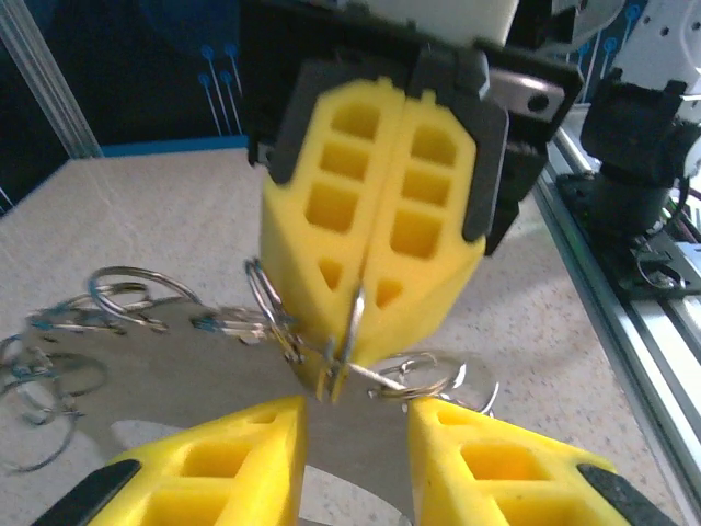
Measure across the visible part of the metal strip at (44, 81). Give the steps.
Actual size ≈ 5.1 cm
Edges: (31, 89), (60, 73)
Size in pixels = √((60 − 31)² + (89 − 73)²) = 33 px
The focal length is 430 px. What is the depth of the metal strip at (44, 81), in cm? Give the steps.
Depth = focal length × actual size ÷ size in pixels = 430 × 5.1 ÷ 33 = 66.5 cm
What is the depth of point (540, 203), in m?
0.480
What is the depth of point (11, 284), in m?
0.471
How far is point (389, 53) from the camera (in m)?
0.115
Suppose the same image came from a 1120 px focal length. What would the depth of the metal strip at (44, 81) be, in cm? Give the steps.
Depth = focal length × actual size ÷ size in pixels = 1120 × 5.1 ÷ 33 = 173.1 cm
